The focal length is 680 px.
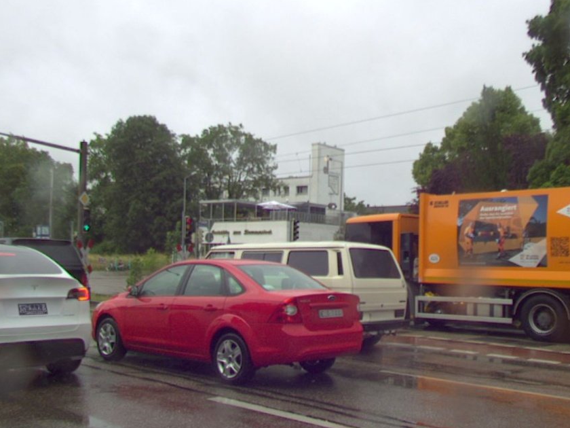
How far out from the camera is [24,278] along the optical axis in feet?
23.1

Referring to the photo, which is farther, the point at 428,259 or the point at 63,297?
the point at 428,259

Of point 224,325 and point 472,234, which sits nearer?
point 224,325

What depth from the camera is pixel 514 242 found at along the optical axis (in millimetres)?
14580

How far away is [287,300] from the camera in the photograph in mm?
7658

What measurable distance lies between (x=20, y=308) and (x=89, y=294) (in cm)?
91

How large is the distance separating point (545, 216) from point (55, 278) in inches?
417

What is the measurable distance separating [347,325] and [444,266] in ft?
27.2

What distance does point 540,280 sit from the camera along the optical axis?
559 inches

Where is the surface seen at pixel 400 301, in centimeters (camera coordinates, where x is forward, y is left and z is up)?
(1179, -202, -148)

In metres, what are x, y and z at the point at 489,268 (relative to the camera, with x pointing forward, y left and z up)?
(14.98, -4.55, -1.18)

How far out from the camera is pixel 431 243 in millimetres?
16065

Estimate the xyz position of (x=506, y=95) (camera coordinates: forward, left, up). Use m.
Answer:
(61.83, -20.23, 10.51)

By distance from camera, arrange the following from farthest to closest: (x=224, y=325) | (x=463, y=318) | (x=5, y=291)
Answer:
(x=463, y=318) > (x=224, y=325) > (x=5, y=291)

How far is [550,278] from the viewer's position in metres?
14.0

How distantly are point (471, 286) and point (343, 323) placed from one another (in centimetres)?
873

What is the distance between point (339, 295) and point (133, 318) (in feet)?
10.1

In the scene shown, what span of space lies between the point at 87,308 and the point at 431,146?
194ft

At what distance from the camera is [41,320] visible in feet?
23.3

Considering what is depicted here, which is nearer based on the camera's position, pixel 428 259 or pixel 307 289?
pixel 307 289

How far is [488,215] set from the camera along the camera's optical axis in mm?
15103

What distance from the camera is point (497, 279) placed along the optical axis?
48.8 ft

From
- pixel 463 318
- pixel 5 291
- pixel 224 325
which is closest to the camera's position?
pixel 5 291
